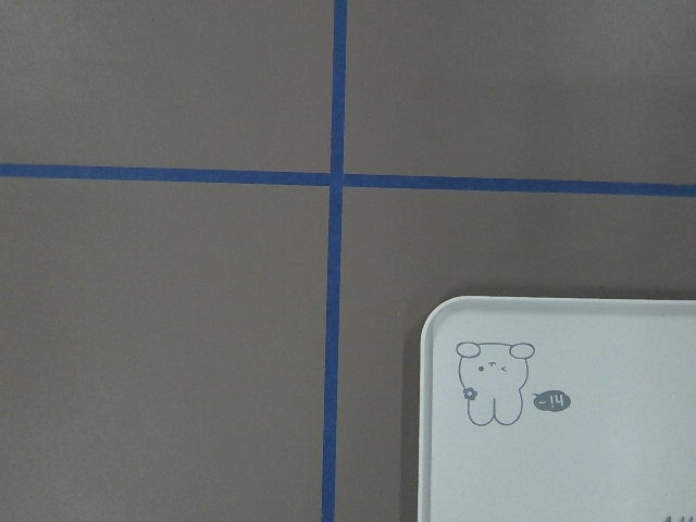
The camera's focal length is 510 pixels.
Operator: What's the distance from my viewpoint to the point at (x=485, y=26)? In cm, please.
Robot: It's 39.5 centimetres away.
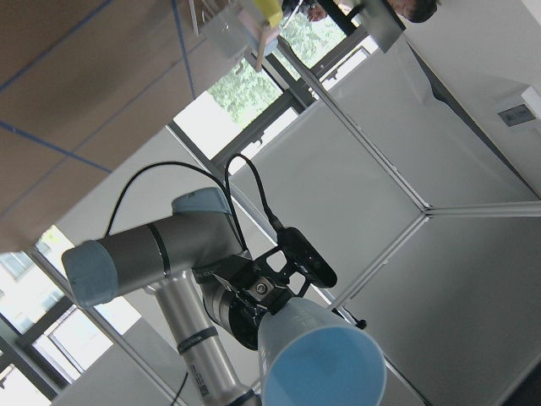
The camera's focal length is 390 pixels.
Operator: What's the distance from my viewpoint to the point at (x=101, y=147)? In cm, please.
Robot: It's 112.0 centimetres away.
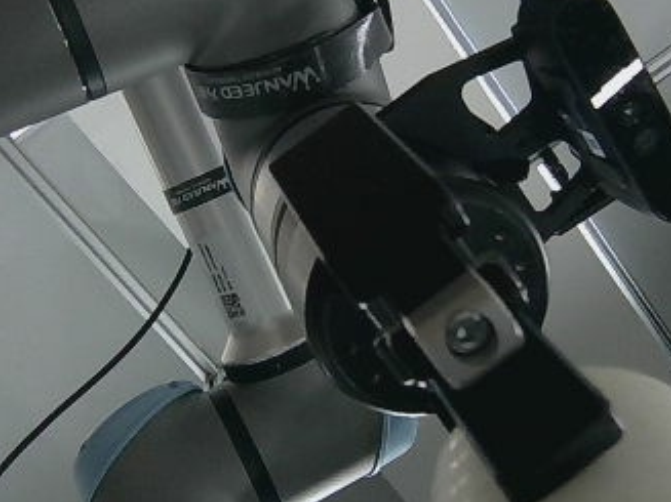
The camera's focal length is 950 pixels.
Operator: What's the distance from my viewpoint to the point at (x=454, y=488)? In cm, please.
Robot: It's 18.1 centimetres away.
